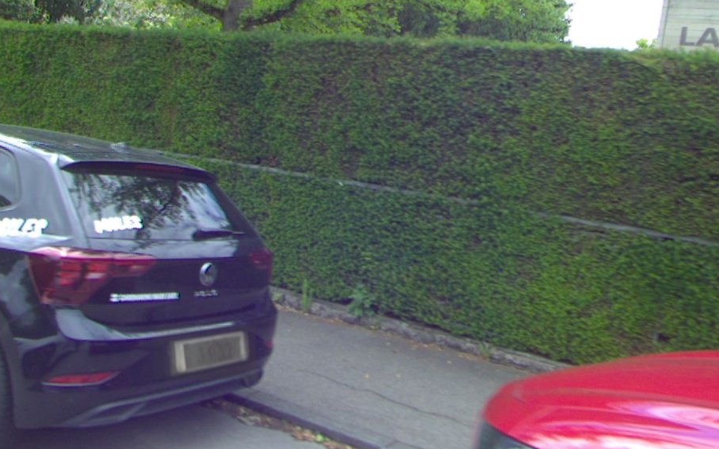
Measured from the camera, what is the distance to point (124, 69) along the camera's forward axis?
840 centimetres

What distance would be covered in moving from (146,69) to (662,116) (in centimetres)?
527

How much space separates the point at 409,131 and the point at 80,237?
3588 millimetres

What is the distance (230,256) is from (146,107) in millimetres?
4871

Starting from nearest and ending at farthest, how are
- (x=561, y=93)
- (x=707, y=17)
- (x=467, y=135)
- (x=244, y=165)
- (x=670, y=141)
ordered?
(x=670, y=141) → (x=561, y=93) → (x=467, y=135) → (x=244, y=165) → (x=707, y=17)

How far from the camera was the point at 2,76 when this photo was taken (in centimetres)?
959

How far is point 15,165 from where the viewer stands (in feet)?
12.2

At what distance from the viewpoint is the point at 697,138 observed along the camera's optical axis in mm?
5192

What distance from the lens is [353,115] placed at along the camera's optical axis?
6766 mm

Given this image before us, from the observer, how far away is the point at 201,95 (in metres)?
7.79

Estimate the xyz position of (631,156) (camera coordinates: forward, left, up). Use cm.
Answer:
(548, -193, 47)

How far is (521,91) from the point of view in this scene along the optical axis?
5900 mm

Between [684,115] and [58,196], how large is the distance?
398cm

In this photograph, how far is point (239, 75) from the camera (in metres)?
7.48

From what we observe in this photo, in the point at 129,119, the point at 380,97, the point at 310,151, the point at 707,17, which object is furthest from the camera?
the point at 707,17

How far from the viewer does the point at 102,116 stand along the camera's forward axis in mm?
8709

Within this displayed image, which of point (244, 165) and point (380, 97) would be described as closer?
point (380, 97)

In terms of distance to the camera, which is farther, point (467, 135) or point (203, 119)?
point (203, 119)

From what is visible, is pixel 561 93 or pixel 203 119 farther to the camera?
pixel 203 119

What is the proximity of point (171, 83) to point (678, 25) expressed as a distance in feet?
23.9

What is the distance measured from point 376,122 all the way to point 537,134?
57.5 inches

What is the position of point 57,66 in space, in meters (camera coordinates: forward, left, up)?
(9.03, 3.44, 1.74)

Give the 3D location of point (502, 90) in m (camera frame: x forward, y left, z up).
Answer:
(5.99, -1.11, 1.00)
